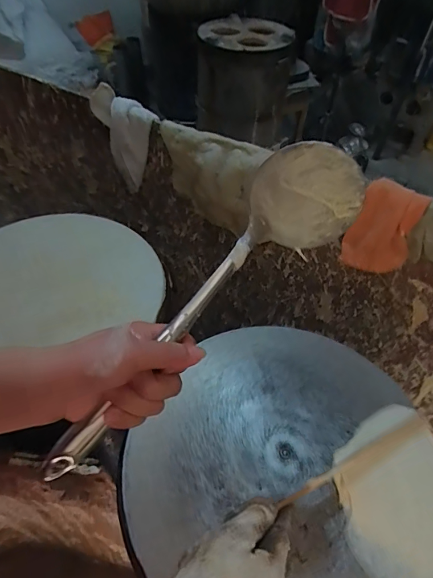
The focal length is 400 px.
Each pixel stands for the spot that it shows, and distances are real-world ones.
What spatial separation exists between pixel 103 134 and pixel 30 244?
293 millimetres

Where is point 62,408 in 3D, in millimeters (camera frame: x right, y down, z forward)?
(-110, 86, 286)

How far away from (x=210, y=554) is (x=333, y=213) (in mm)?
305

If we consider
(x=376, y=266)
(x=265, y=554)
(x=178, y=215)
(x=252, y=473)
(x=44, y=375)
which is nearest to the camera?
(x=44, y=375)

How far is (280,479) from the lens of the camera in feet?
1.536

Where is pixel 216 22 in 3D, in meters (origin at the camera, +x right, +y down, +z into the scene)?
(0.001, -1.091, 1.640)

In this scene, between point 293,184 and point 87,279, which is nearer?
point 293,184

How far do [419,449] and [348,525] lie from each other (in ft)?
0.411

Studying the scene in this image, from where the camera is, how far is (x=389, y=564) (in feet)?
1.382

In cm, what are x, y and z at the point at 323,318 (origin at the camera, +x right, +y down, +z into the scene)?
(22.6, 6.2, 84.6)

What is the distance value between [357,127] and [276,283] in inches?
65.15

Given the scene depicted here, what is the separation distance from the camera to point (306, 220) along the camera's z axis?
366 millimetres

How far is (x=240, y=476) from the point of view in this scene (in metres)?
0.472

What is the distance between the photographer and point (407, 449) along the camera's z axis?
482 millimetres

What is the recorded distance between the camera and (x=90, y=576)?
111.4 cm

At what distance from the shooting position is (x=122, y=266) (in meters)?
0.712

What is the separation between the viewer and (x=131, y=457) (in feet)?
1.611

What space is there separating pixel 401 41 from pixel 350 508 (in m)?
2.692

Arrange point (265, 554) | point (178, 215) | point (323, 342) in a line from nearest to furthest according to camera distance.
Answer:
point (265, 554) < point (323, 342) < point (178, 215)

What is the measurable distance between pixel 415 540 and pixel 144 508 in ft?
0.979

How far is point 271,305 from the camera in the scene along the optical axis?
3.004ft

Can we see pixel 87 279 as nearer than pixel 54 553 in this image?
Yes

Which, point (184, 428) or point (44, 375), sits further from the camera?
point (184, 428)
